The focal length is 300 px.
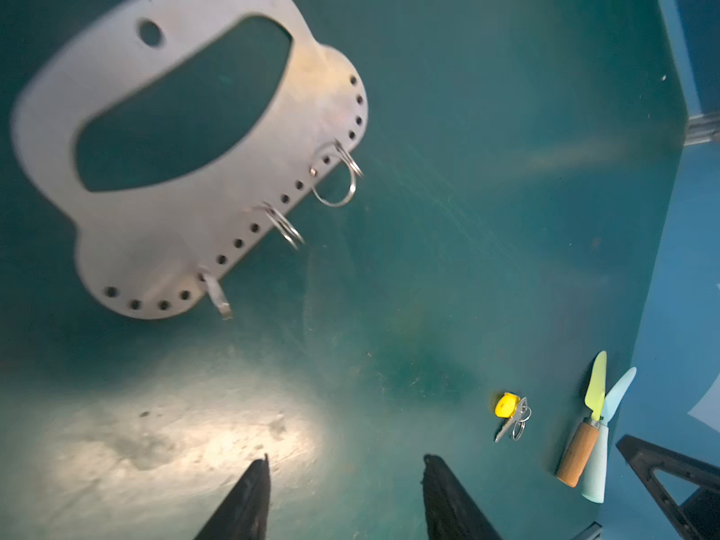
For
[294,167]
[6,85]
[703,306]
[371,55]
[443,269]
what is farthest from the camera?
[703,306]

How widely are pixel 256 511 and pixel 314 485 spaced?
11.8cm

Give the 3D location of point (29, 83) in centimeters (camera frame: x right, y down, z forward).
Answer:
(-10.4, -5.5, 9.5)

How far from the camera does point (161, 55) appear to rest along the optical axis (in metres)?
0.115

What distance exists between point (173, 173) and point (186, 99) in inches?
1.08

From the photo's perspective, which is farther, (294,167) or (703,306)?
(703,306)

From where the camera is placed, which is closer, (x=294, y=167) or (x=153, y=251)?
(x=153, y=251)

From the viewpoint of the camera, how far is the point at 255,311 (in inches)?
5.61

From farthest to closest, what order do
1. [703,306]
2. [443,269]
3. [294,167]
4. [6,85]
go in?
[703,306]
[443,269]
[294,167]
[6,85]

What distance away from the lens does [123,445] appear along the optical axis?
11.4 centimetres

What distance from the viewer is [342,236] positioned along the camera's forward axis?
16.9cm

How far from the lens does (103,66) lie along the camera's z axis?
10.5 centimetres

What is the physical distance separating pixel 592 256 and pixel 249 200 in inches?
16.20

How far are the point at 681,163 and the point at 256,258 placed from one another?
30.02 inches

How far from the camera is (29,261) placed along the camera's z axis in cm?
9.6

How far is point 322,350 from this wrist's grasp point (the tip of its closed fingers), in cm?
8.0

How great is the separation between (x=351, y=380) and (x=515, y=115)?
0.231 meters

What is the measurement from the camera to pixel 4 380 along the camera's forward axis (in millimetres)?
93

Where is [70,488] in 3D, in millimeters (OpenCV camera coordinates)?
(-111, 78, 104)

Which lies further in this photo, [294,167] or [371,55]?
[371,55]

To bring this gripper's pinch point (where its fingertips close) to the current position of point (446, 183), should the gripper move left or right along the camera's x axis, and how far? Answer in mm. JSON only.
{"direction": "right", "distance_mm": 63}

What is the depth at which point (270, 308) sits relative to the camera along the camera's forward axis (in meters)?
0.147

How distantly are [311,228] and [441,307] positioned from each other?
0.118 m

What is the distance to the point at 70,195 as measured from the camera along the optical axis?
0.101 metres

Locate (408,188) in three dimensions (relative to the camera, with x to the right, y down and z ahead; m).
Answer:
(0.030, -0.046, 0.195)

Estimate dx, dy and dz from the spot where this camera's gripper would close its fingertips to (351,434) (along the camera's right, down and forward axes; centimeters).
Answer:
(-0.1, 3.9, 9.4)

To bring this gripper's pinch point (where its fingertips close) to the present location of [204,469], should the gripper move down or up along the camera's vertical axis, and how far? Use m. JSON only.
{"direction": "down", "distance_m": 0.030}
